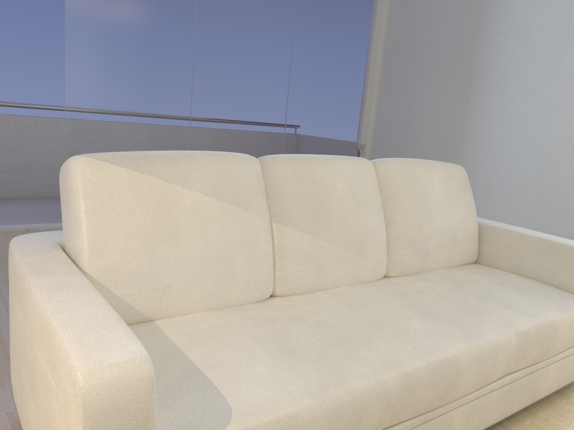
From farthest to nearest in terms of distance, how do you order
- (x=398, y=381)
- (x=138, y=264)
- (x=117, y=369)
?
1. (x=138, y=264)
2. (x=398, y=381)
3. (x=117, y=369)

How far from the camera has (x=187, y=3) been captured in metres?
3.97

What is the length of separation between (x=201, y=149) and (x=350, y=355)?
10.6ft

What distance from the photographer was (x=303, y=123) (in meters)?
4.91

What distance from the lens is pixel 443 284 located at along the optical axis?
6.64ft

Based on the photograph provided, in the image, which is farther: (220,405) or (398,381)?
(398,381)

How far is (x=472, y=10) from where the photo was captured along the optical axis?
4.41 meters

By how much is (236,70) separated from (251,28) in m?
0.39

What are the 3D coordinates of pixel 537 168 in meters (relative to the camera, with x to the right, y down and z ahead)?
(2.02, -0.37, 4.01)

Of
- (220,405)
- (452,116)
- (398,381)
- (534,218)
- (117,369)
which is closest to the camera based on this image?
(117,369)

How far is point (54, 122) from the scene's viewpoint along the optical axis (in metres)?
4.58

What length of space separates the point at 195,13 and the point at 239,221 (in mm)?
2986

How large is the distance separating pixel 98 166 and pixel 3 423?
0.85 meters

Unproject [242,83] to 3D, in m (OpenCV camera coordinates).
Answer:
(-0.40, -1.17, 4.42)

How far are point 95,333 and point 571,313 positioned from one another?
1745 millimetres

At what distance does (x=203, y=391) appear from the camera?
43.5 inches

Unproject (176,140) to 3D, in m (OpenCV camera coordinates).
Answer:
(-0.93, -0.63, 4.16)

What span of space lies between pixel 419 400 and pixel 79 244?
39.9 inches

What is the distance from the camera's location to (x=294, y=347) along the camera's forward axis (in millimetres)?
1346

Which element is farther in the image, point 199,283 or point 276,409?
point 199,283

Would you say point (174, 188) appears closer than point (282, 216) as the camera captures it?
Yes

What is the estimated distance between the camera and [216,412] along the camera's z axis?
3.42 ft

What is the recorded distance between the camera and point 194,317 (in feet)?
4.87
